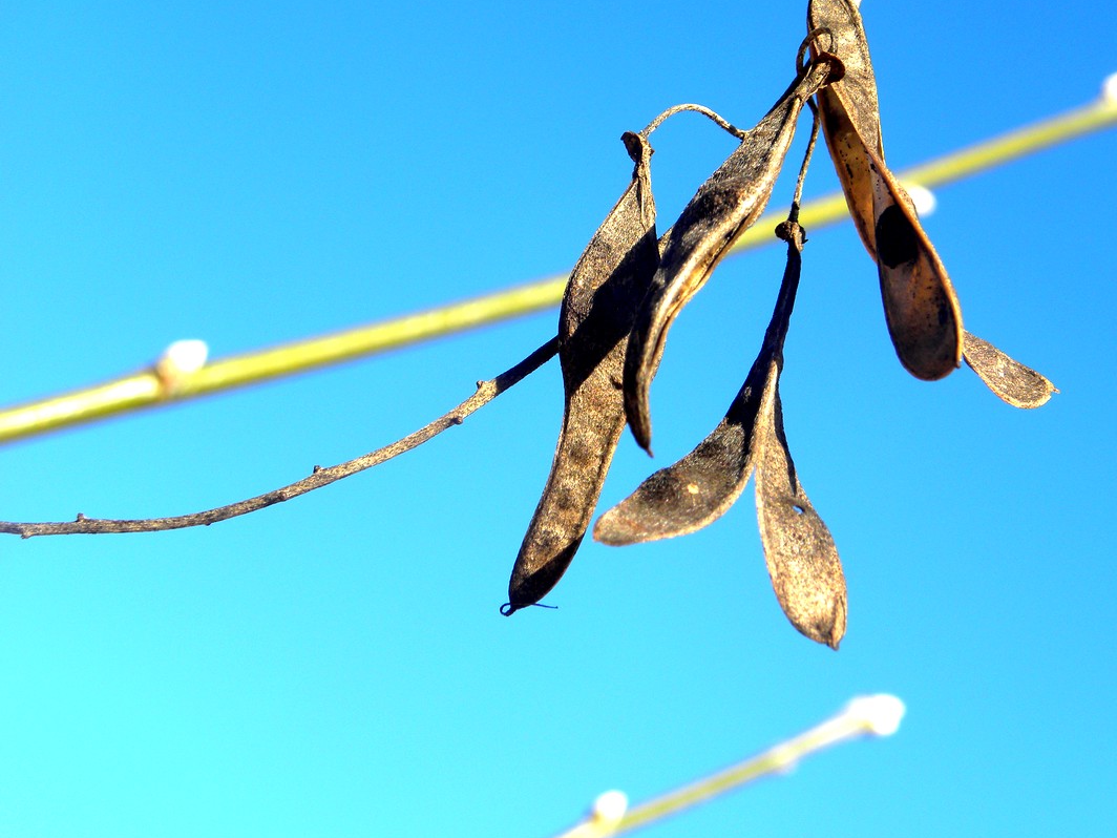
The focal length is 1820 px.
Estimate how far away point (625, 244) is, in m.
0.237
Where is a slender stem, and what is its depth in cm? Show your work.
Location: (696, 108)
Endpoints: (646, 124), (744, 131)
Size in pixels = √((744 − 646)² + (131 − 124)²) = 98 px
Physical size ≈ 1.3 cm
Distance = focal length × physical size / size in pixels = 1820 × 1.3 / 98 = 24.1 cm
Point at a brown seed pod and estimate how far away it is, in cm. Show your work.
Location: (589, 379)
Endpoints: (533, 603), (645, 141)
Size in pixels = √((645 − 533)² + (603 − 141)²) = 475 px
Physical size ≈ 6.2 cm
Distance = focal length × physical size / size in pixels = 1820 × 6.2 / 475 = 23.8 cm
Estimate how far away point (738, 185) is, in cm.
21.6
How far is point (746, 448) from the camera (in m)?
0.227
